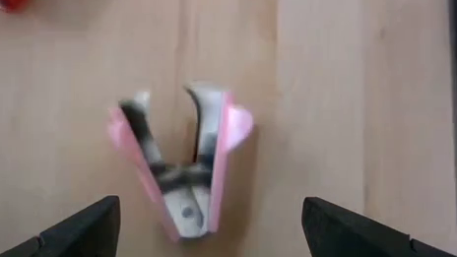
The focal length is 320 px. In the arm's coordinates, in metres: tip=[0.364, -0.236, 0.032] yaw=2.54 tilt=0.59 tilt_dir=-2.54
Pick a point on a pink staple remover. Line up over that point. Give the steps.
Pink staple remover: pixel (181, 168)
Where the gripper would land: (204, 218)
Gap right in the image ~ -0.010 m
Gap up in the image ~ 0.018 m
Image right, in the arm's axes = (cos(yaw), sin(yaw)) = (cos(2.54), sin(2.54)) = (-0.824, 0.566)
Image up, in the arm's axes = (-sin(yaw), cos(yaw)) = (-0.566, -0.824)
Move = gap right * image right + gap up * image up = -0.010 * (-0.824, 0.566) + 0.018 * (-0.566, -0.824) = (-0.002, -0.020) m
Target = tip + move = (0.364, -0.236) + (-0.002, -0.020) = (0.362, -0.256) m
Distance to move = sqrt((-0.002)**2 + (-0.020)**2) = 0.02010 m
Lined up before the move (within 0.02 m)? 0.02010 >= 0.02, so no
